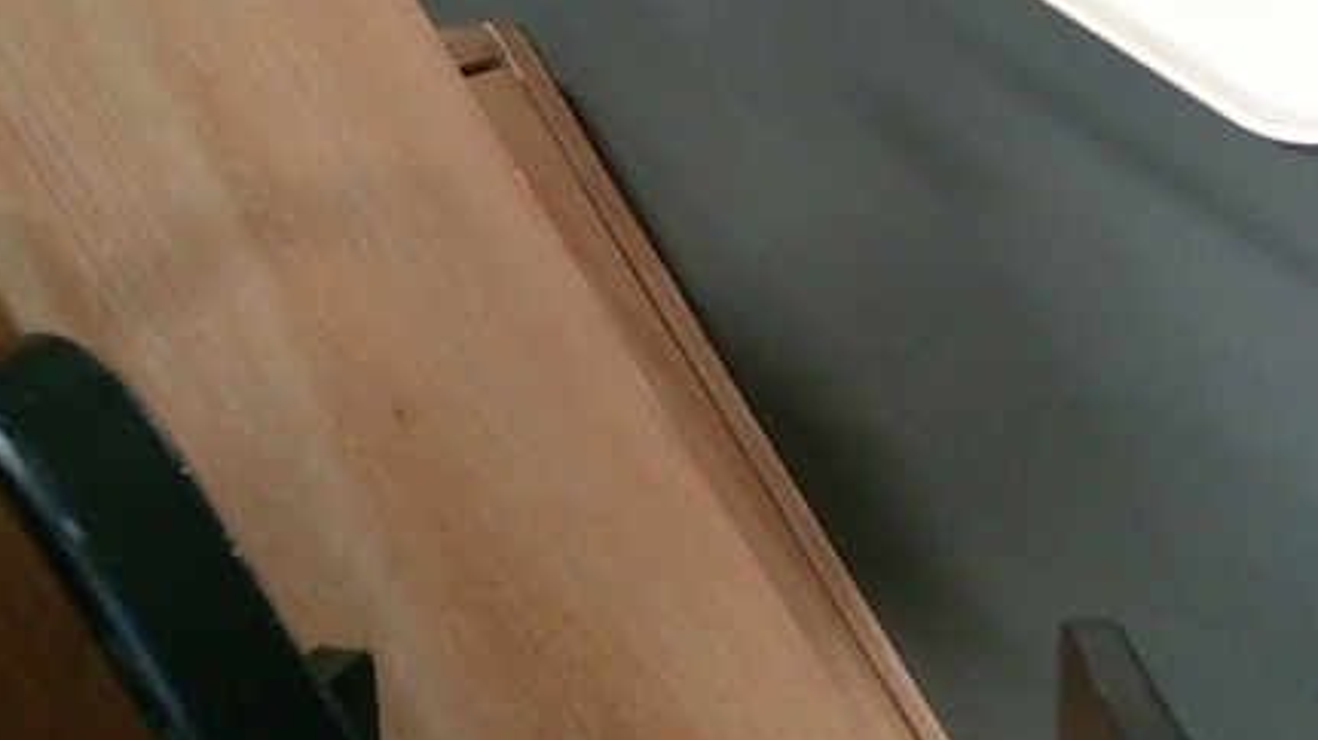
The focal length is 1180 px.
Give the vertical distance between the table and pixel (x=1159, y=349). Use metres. Its height is 0.000 meters.
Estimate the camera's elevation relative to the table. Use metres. It's 0.324 meters up.
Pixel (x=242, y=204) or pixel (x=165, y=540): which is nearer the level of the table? Pixel (x=242, y=204) is lower.
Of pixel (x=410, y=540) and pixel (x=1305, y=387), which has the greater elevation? It's pixel (x=410, y=540).
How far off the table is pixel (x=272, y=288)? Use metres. Its height is 0.235 meters.
